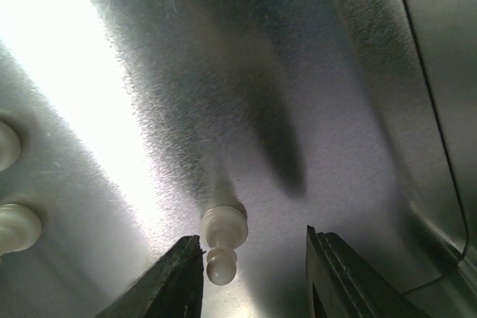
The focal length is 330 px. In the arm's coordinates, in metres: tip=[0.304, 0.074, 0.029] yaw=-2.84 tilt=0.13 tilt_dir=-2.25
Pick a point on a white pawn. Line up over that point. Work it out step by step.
White pawn: pixel (10, 224)
Going straight down, the gripper lands at: (256, 214)
Gap right in the picture ≈ -0.076 m
Gap up in the picture ≈ 0.006 m (as if seen from straight overhead; perspective puts the point's pixel below the landing spot)
Picture right, in the arm's axes = (cos(yaw), sin(yaw)) = (cos(-2.84), sin(-2.84)) = (-0.955, -0.297)
Picture up, in the arm's axes = (-sin(yaw), cos(yaw)) = (0.297, -0.955)
Move = gap right * picture right + gap up * picture up = -0.076 * (-0.955, -0.297) + 0.006 * (0.297, -0.955) = (0.074, 0.017) m
New position = tip + move = (0.304, 0.074) + (0.074, 0.017) = (0.378, 0.091) m
Length of the move = sqrt(0.074^2 + 0.017^2) = 0.076 m
Lined up to begin with (within 0.02 m)? 0.076 >= 0.02, so no
